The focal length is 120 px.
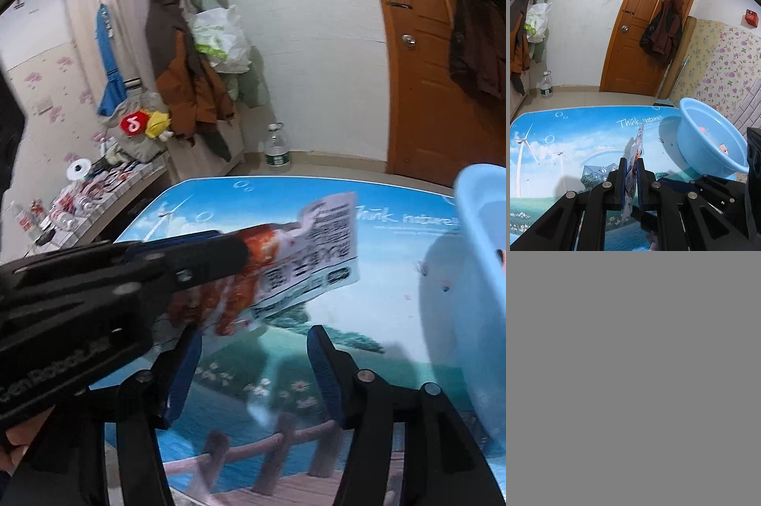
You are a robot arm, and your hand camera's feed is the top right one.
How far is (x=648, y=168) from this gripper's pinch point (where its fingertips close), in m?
0.087

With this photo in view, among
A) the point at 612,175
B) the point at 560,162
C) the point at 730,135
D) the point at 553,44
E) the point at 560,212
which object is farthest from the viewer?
the point at 553,44

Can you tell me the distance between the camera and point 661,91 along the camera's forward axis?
5.756 ft

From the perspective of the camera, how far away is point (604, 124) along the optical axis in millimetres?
263

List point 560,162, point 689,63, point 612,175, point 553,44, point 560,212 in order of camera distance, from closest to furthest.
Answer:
point 560,212
point 612,175
point 560,162
point 553,44
point 689,63

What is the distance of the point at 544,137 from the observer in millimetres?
181

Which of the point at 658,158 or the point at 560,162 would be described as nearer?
the point at 560,162

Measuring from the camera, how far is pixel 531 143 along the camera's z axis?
0.159 meters

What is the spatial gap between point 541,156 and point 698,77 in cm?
156.1

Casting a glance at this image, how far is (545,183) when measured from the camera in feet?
0.402

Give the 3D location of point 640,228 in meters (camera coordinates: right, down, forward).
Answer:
(0.008, 0.140, 0.116)

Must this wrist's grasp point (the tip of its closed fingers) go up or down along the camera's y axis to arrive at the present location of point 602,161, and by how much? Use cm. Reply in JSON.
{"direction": "down", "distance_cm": 2.0}

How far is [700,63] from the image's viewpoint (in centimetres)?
116.1

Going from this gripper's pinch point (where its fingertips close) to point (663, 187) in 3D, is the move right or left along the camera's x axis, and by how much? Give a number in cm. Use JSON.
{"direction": "right", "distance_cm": 2.4}

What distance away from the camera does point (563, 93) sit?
4.118ft

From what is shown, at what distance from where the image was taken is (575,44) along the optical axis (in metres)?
0.969

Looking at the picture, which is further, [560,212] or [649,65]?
[649,65]

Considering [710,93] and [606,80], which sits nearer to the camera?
[710,93]

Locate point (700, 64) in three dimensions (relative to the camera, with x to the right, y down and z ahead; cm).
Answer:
(79.8, -75.2, 116.0)

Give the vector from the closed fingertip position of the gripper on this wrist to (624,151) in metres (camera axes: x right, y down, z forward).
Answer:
(-0.017, 0.008, 0.092)

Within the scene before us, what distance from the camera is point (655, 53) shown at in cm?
127.5

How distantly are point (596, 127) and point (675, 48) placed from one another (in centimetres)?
147.6

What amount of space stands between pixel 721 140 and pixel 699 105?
0.449ft

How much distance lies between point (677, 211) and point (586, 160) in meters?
0.167

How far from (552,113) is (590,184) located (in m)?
0.200

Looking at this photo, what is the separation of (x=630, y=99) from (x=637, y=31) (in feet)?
3.055

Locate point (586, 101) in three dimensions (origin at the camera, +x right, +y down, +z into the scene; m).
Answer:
(-0.564, -0.281, 1.262)
